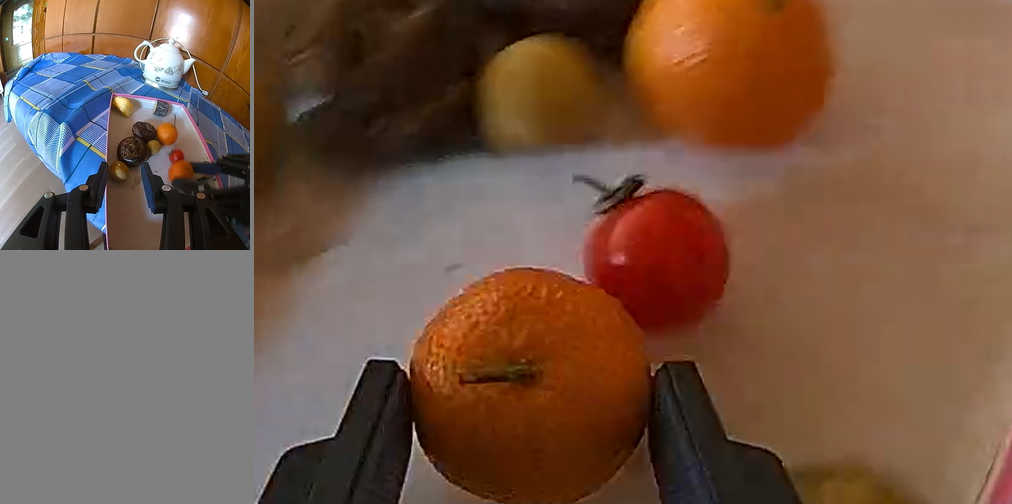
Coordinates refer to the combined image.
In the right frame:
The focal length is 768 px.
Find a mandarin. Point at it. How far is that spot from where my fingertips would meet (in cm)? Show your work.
Where the fingertips would meet: at (534, 388), depth ≈ 12.9 cm
Mandarin: at (528, 386), depth ≈ 10.7 cm
Forward = object depth − fingertip depth = 10.7 − 12.9 = -2.2 cm
Right of the fingertips ≈ -0.1 cm
Down from the fingertips ≈ -0.7 cm
Total distance = √(forward² + right² + down²) = √((-2.2)² + (-0.1)² + (-0.7)²) = 2.3 cm
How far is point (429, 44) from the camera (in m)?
0.155
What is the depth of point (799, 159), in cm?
16.0
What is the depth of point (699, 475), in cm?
8.9
